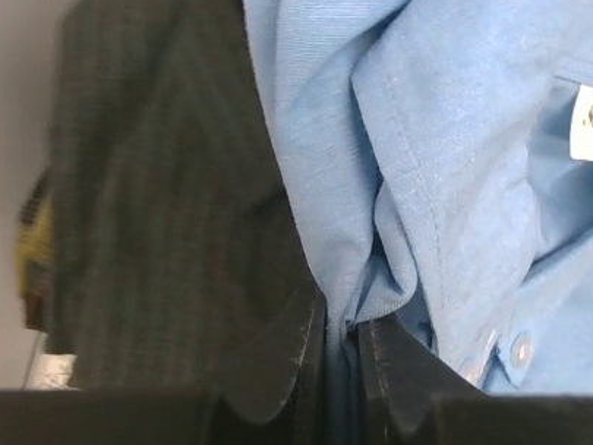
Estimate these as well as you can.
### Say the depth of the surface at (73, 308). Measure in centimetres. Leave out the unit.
29.5

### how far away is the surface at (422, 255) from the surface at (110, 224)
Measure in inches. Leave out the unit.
8.1

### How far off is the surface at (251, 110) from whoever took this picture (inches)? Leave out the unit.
10.8

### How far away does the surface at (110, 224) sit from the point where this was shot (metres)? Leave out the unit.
0.290

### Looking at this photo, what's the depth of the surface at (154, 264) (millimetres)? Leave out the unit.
288

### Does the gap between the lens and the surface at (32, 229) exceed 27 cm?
Yes.

